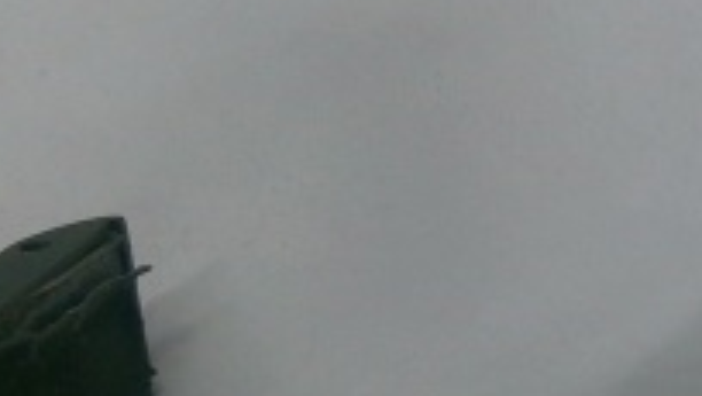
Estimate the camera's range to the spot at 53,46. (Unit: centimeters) 13.3
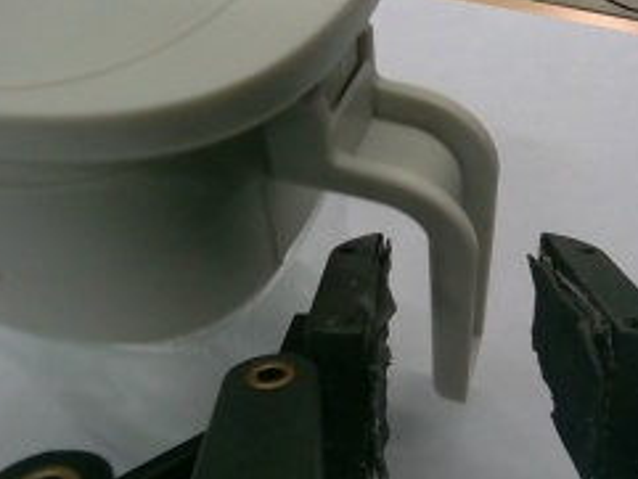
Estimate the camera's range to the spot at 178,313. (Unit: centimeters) 9.3
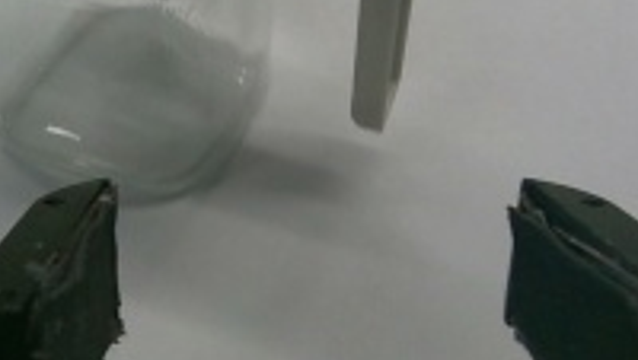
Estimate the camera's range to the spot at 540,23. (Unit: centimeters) 24.2
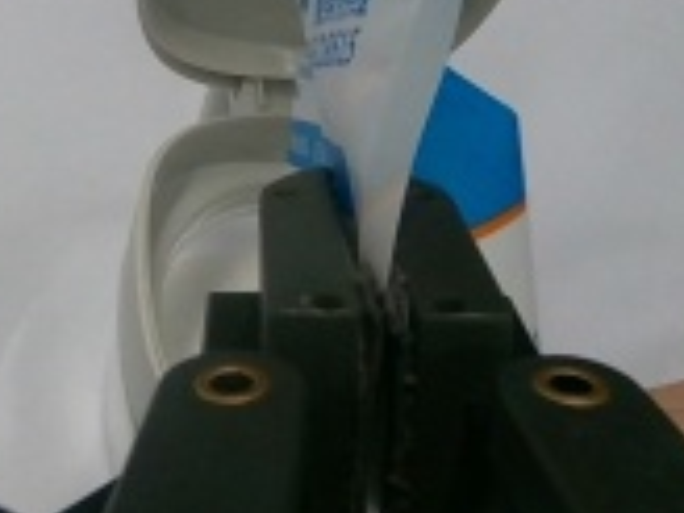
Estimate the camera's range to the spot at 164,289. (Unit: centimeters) 18.3
